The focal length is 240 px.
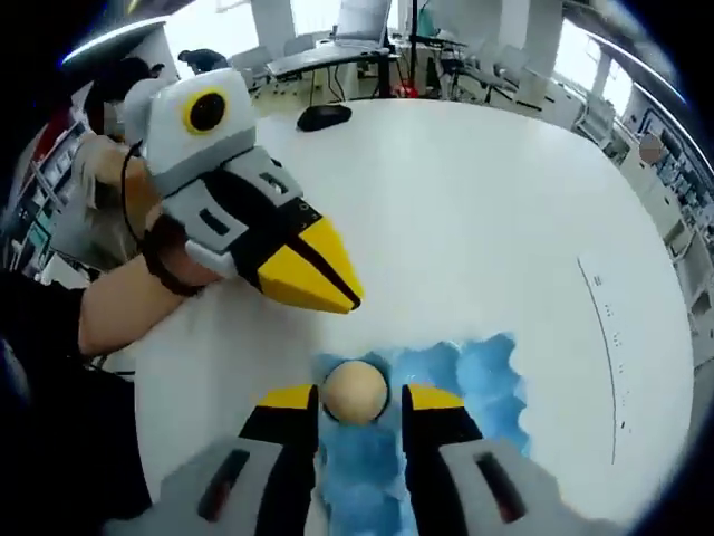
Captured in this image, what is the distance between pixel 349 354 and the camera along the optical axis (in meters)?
0.182

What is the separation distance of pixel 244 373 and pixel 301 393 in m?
0.119

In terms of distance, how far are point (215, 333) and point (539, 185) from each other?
0.475 metres

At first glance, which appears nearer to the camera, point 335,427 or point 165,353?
point 335,427

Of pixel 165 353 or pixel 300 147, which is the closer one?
pixel 165 353

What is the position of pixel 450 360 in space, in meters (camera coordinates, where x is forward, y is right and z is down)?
(0.148, 0.062, 0.058)

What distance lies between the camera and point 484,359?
0.505 ft

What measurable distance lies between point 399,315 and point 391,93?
2.467ft

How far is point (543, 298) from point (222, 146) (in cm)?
30.6

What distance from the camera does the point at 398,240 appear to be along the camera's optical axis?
0.757 ft

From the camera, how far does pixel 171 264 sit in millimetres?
147

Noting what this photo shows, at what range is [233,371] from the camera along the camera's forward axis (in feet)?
0.578

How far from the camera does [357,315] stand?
0.197 meters

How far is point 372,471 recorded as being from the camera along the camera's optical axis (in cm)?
11.5

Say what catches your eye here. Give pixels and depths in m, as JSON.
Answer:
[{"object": "blue egg tray", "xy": [469, 385], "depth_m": 0.138}, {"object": "table", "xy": [469, 201], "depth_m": 0.255}]

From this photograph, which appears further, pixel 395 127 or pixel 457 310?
pixel 395 127

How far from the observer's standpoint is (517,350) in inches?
6.71

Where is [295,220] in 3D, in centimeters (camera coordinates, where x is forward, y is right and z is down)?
(12.3, -3.6, -3.1)
